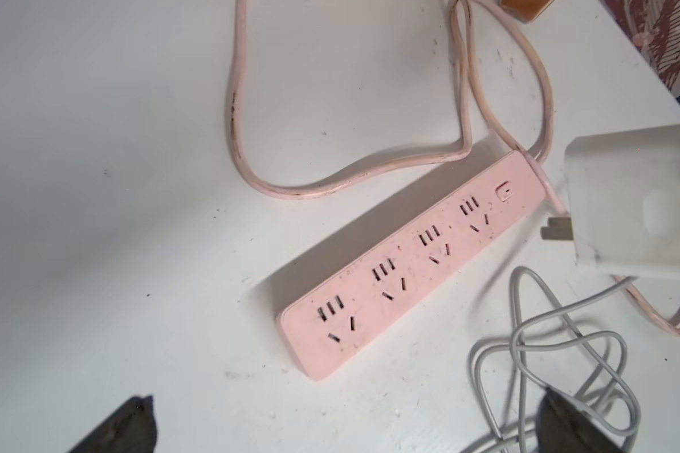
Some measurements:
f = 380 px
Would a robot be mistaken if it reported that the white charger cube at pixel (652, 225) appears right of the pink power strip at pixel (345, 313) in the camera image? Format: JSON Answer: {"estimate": "no"}
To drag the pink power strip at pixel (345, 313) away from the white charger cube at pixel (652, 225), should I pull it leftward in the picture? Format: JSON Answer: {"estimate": "yes"}
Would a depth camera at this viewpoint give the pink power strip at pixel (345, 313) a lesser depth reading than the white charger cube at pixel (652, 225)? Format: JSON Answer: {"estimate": "no"}
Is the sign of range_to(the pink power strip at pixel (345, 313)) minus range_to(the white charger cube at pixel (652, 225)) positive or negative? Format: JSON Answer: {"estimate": "positive"}
